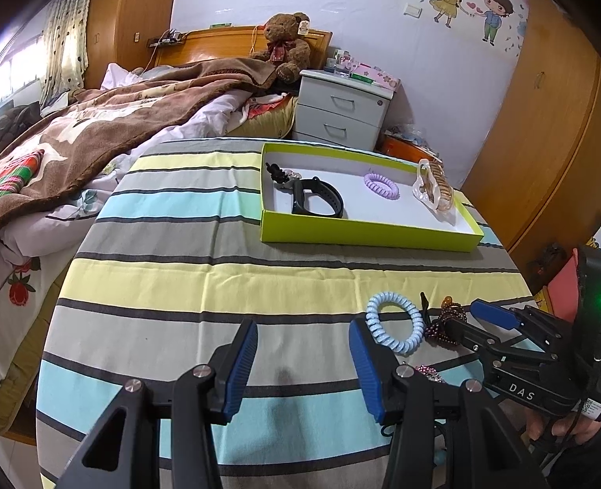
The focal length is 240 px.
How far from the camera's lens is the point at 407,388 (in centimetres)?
6.5

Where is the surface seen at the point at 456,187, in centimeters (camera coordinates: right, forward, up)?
(102.0, 132.5, 39.3)

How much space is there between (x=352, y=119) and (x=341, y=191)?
0.81 meters

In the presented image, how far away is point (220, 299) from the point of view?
16.7cm

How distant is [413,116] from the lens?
1176mm

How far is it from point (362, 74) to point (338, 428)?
4.495 feet

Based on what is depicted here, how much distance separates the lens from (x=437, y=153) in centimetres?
124.5

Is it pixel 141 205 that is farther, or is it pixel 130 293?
pixel 141 205

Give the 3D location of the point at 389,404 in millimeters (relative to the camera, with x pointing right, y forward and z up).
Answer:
(29, 62, -52)

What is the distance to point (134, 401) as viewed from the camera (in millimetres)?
52

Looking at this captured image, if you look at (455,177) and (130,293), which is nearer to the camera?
(130,293)

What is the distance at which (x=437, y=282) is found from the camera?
0.720 ft

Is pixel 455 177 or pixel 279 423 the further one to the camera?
pixel 455 177

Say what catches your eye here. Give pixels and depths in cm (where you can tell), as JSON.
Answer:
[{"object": "light-blue coil bracelet", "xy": [393, 322]}, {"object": "lime-green box", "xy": [368, 232], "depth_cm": 21.9}, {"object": "purple coil hair tie", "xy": [381, 184]}, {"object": "black wristband", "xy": [317, 198], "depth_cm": 27.3}]

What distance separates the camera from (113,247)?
0.18m

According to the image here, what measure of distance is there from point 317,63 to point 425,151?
77.4 cm

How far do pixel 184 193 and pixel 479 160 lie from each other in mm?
1510

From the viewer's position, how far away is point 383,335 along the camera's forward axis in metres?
0.16
